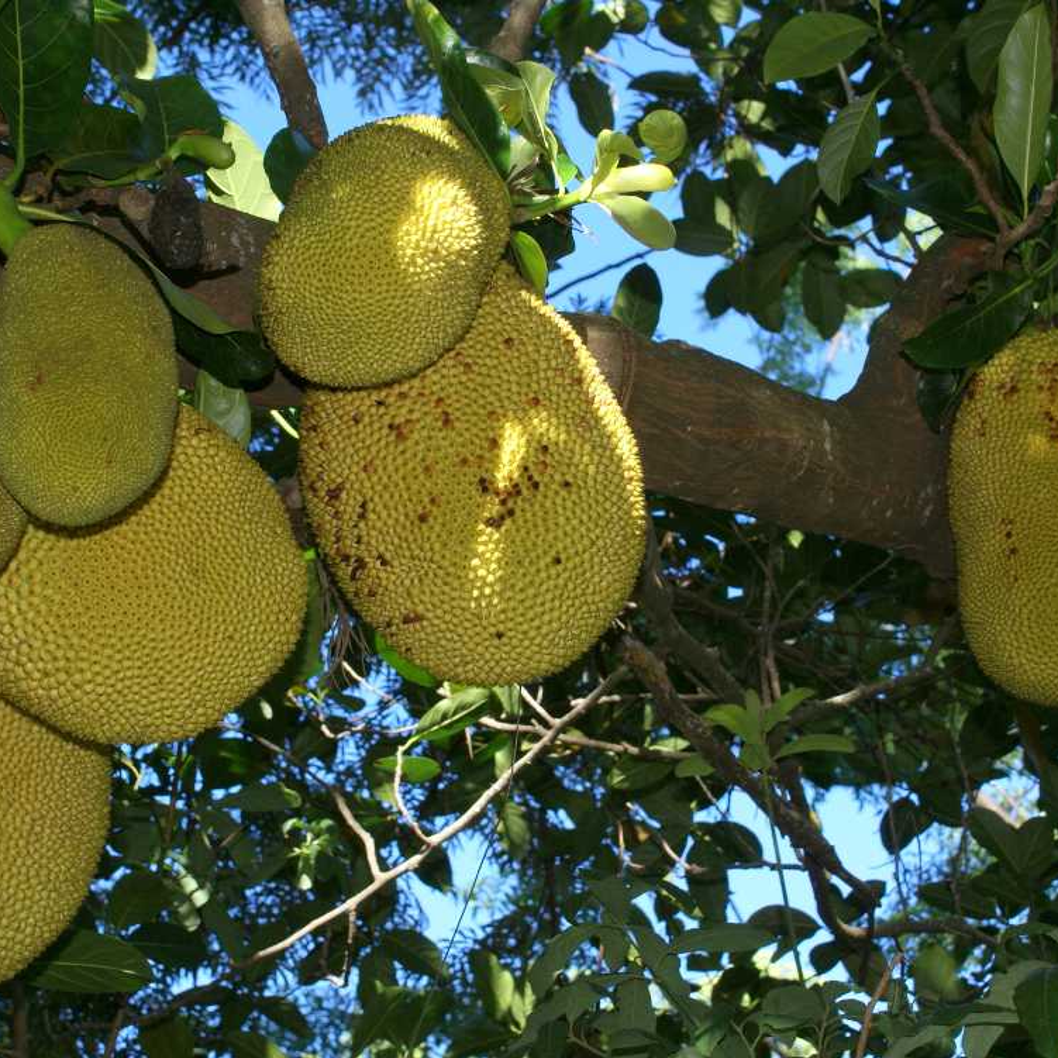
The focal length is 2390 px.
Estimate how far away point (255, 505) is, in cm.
210.8
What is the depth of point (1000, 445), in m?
2.754
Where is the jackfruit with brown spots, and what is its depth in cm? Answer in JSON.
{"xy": [482, 498], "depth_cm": 212.5}
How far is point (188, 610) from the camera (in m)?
2.014
